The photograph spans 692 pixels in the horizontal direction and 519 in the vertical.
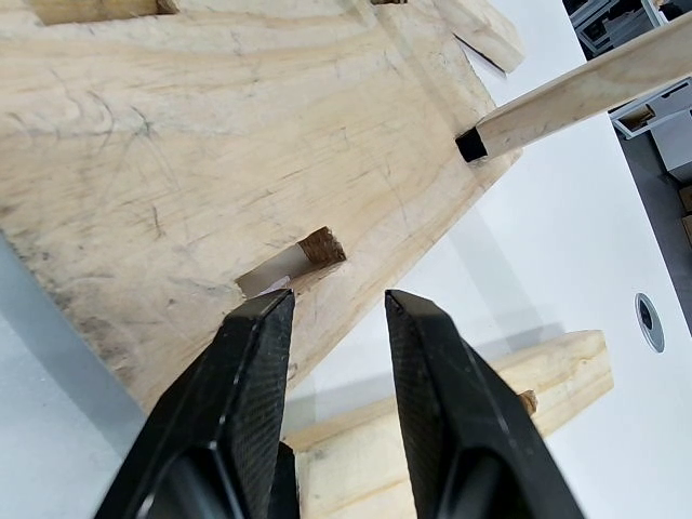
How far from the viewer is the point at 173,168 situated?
10.1 cm

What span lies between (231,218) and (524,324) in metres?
0.197

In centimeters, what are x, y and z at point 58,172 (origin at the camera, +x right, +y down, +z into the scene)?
(-7.3, -2.8, 8.5)

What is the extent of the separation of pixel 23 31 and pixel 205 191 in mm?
63

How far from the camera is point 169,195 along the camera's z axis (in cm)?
9.8

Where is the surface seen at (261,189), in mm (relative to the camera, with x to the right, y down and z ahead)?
(-28, -32, 114)

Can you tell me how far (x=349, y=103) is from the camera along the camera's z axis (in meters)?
0.146

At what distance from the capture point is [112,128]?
9.5cm

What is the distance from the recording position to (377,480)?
0.361 feet

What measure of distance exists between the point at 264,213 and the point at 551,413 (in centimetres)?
17.2

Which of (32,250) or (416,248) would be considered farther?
(416,248)

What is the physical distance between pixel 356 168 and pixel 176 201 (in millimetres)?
73

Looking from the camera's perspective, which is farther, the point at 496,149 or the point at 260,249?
the point at 496,149

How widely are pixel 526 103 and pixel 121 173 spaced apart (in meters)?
0.177

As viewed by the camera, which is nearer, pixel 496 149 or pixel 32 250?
pixel 32 250

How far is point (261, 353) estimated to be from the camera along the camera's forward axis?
0.219 ft

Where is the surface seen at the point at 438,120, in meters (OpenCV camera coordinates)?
(0.052, -0.087, 0.177)

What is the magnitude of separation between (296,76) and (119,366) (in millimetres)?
123

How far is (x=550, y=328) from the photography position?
0.753 ft

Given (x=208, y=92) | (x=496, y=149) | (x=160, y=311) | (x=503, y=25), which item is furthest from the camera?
(x=503, y=25)

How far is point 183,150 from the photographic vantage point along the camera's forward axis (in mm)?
103

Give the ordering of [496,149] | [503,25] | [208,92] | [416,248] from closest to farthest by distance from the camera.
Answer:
[208,92], [416,248], [496,149], [503,25]

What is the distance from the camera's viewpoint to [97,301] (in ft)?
0.274
